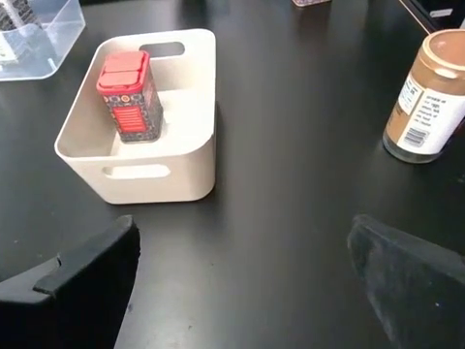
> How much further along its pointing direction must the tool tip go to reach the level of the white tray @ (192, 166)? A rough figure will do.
about 0.16 m
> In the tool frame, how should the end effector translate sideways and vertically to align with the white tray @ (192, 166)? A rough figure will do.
left by 0.03 m, down by 0.03 m
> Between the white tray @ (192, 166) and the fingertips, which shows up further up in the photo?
the white tray @ (192, 166)
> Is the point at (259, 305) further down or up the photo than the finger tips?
down
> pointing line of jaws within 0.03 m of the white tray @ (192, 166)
nope
